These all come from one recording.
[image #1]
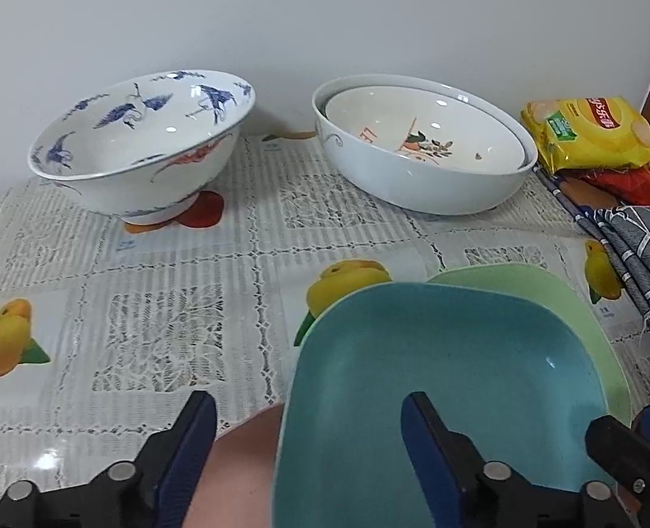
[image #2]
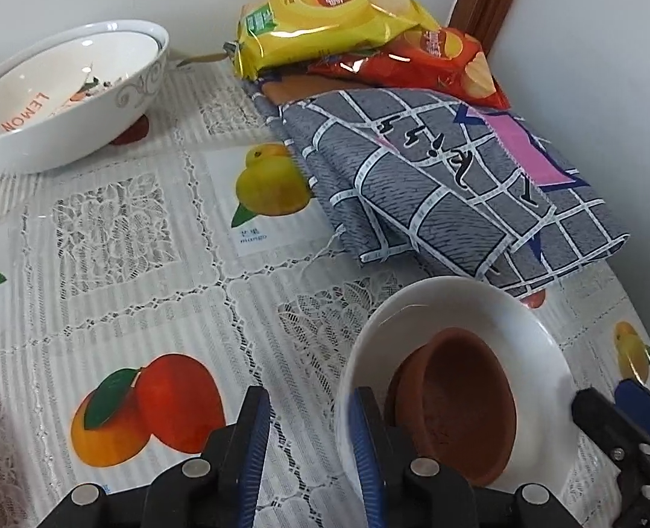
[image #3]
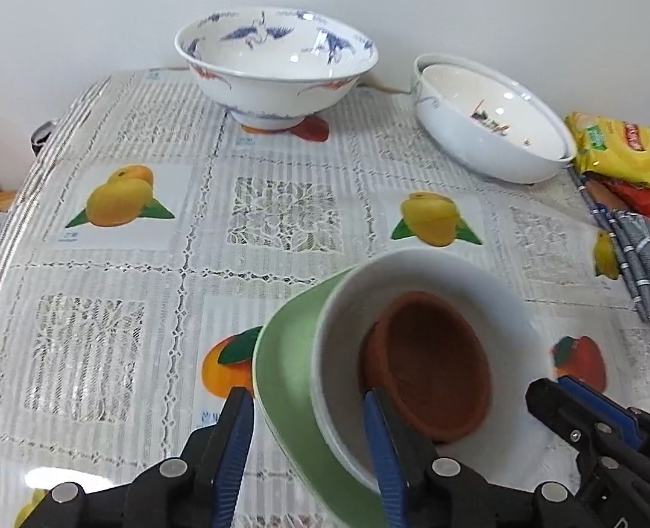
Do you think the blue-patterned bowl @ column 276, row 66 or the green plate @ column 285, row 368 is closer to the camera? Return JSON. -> {"value": "green plate"}
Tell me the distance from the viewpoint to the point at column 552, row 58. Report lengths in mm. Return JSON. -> {"value_mm": 389}
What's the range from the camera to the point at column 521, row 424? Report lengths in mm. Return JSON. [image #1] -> {"value_mm": 136}
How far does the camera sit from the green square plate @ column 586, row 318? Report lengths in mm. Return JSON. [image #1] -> {"value_mm": 201}
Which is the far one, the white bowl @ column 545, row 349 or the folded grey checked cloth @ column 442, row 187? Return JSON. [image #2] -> {"value": "folded grey checked cloth"}
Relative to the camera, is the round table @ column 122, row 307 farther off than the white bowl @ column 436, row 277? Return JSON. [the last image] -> {"value": true}
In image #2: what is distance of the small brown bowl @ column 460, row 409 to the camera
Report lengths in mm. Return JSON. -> {"value_mm": 147}
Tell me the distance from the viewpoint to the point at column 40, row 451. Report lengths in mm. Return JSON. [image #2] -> {"value_mm": 129}
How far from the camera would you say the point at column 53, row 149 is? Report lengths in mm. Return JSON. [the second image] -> {"value_mm": 192}
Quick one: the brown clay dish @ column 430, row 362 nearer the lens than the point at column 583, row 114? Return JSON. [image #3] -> {"value": true}
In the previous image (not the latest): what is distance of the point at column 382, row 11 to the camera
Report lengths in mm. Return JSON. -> {"value_mm": 271}
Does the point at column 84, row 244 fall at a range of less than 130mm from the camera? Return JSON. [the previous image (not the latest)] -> {"value": false}
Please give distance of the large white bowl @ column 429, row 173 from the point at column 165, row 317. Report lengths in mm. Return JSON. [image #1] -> {"value_mm": 189}
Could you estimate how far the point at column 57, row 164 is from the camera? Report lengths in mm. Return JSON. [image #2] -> {"value_mm": 208}
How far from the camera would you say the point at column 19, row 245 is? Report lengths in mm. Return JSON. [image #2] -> {"value_mm": 186}
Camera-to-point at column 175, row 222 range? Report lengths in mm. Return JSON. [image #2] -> {"value_mm": 221}
